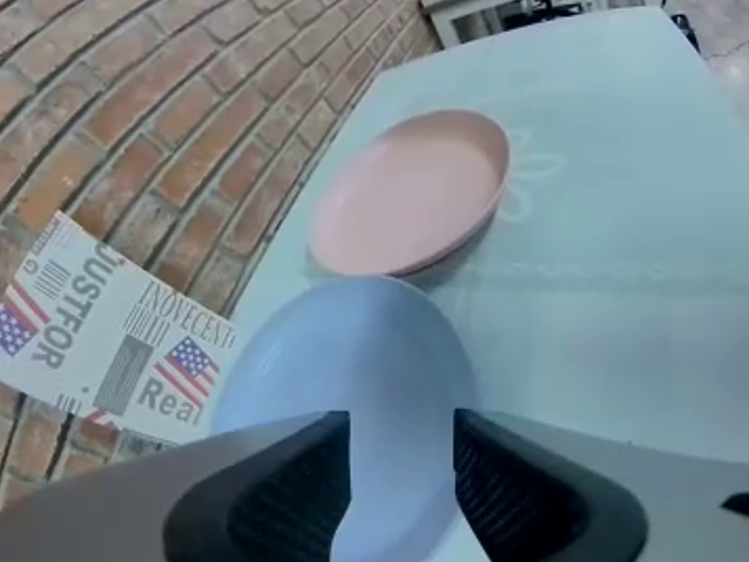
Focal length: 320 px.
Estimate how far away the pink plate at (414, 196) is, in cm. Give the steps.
Physical span ≈ 27.7 cm
Opposite edges: (326, 269), (498, 125)
Span in the image = √((498 − 326)² + (269 − 125)²) = 224 px
Distance = focal length × physical span ÷ span in the image = 320 × 27.7 ÷ 224 = 39.6 cm
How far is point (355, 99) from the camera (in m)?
0.76
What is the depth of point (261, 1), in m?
0.51
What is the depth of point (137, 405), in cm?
30.8
